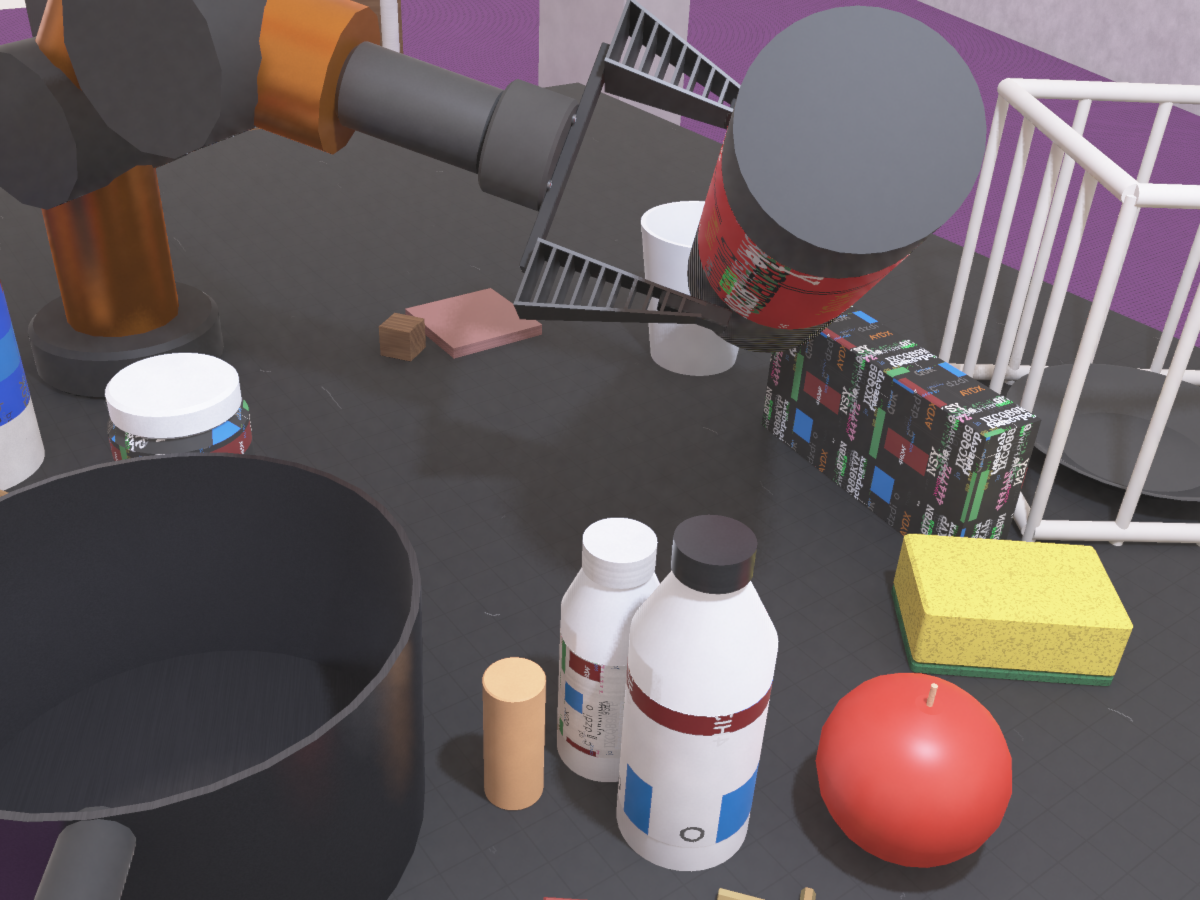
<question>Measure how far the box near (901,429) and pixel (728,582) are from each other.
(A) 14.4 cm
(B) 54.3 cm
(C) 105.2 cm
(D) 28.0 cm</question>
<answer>D</answer>
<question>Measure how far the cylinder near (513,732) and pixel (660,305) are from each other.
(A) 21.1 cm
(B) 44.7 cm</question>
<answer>A</answer>
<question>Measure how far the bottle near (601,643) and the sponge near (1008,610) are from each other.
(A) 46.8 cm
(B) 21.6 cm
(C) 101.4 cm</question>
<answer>B</answer>
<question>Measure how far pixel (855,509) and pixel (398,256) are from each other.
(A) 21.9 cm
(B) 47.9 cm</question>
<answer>B</answer>
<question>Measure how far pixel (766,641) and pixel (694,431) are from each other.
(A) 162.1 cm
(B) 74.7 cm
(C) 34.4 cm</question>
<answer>C</answer>
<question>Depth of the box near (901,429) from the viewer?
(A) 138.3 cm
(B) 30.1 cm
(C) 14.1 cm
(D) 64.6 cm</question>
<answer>D</answer>
